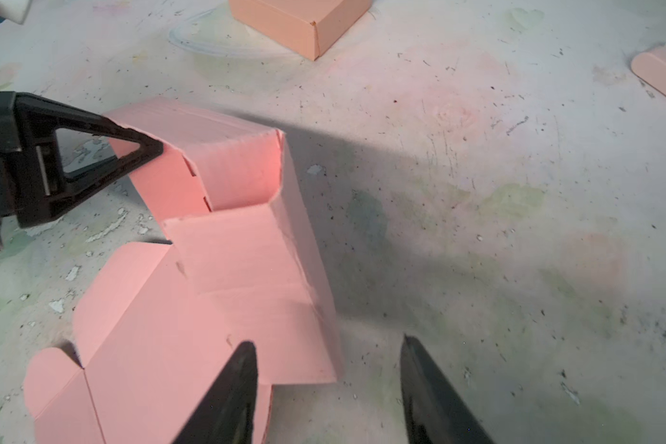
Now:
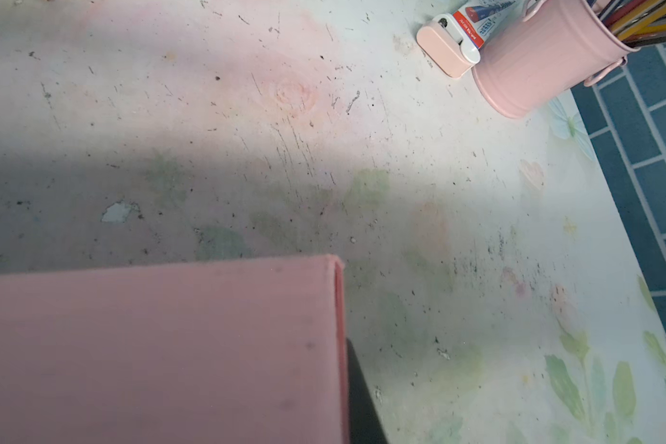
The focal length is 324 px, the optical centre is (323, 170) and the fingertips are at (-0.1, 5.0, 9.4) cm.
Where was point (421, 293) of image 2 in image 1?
[554, 318]
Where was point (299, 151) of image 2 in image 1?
[446, 156]
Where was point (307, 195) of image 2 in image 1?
[444, 190]
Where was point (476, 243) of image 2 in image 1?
out of view
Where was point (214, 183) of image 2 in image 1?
[373, 165]
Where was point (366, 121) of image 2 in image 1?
[529, 142]
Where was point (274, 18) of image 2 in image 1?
[453, 60]
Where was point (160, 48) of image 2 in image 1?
[364, 83]
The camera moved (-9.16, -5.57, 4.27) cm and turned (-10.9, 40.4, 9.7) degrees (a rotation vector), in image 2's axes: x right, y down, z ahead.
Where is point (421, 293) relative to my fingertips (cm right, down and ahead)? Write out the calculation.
Same point in image 1: (554, 318)
Lens distortion: small
Corrected for the turn = (554, 318) rotated by (10.9, -40.4, -9.7) degrees = (303, 213)
Disparity in x = 303 - 421 = -118 px
Pixels from centre = 303 - 323 = -20 px
Depth = (focal length × move right - pixels from centre × move ahead) / disparity = (324 × (-9.16) - (-20) × 4.27) / (-118) = (-2967.84 - (-85.4)) / (-118) = -2882.44 / (-118) = 24.4 cm
Right of the camera ≈ 7.3 cm
Down from the camera ≈ 8.6 cm
Offset = (right, down, depth) - fingertips = (7.3, 8.6, 24.4) - (-0.1, 5.0, 9.4) = (7.4, 3.6, 15.0) cm
Is that point where the fingertips would close? no
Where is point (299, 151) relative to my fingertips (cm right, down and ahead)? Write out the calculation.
Same point in image 1: (446, 156)
Lens distortion: small
Corrected for the turn = (446, 156) rotated by (10.9, -40.4, -9.7) degrees = (198, 90)
Disparity in x = 198 - 299 = -101 px
Pixels from centre = 198 - 323 = -125 px
Depth = (focal length × move right - pixels from centre × move ahead) / disparity = (324 × (-9.16) - (-125) × 4.27) / (-101) = (-2967.84 - (-533.75)) / (-101) = -2434.09 / (-101) = 24.1 cm
Right of the camera = (x - centre x) × depth / focal length = (299 - 323) × 24.1 / 324 = -1.8 cm
Down from the camera = (y - centre y) × depth / focal length = (151 - 170) × 24.1 / 324 = -1.4 cm
Offset = (right, down, depth) - fingertips = (-1.8, -1.4, 24.1) - (-0.1, 5.0, 9.4) = (-1.7, -6.4, 14.7) cm
Is that point where the fingertips would close? no
